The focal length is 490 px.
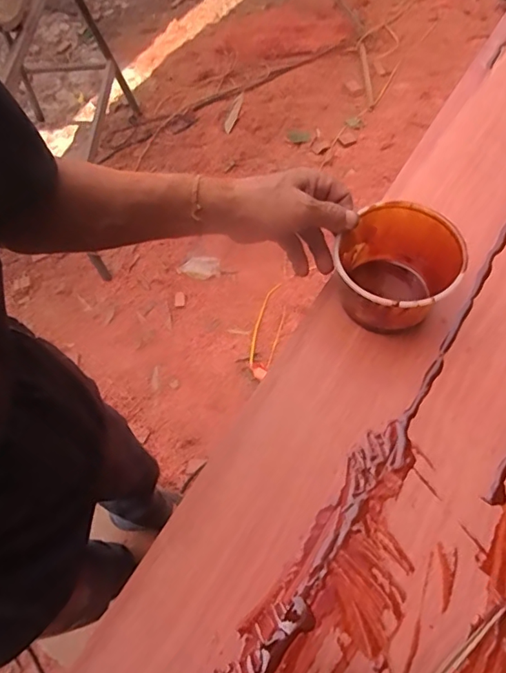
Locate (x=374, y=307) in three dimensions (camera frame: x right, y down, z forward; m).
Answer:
(0.106, -0.026, 0.425)

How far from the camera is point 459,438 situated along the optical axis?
1.393 ft

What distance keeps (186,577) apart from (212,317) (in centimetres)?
125.3

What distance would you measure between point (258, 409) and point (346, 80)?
217.8cm

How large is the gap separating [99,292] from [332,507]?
145.9cm

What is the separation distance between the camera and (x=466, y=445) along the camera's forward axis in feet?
1.383

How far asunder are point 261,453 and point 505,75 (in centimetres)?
61.5

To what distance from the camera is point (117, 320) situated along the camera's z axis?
5.376ft

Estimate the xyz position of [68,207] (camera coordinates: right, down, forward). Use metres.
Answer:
(-0.164, -0.114, 0.431)

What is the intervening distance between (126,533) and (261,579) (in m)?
0.912

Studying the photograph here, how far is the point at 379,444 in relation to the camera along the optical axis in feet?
1.402

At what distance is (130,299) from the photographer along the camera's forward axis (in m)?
1.676

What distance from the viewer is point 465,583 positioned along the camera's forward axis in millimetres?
377

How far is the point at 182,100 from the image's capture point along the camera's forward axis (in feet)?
6.887

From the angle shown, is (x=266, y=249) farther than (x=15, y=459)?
Yes

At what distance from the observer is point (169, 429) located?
1398mm

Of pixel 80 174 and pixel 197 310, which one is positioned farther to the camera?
pixel 197 310

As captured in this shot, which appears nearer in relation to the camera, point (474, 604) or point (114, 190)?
point (474, 604)

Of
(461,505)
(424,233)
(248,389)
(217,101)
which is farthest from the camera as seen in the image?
(217,101)

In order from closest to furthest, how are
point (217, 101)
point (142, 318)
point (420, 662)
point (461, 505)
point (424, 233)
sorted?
point (420, 662) → point (461, 505) → point (424, 233) → point (142, 318) → point (217, 101)

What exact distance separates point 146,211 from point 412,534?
353 mm

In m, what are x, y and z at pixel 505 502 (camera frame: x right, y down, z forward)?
(0.210, 0.138, 0.404)

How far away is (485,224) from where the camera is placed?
1.785ft
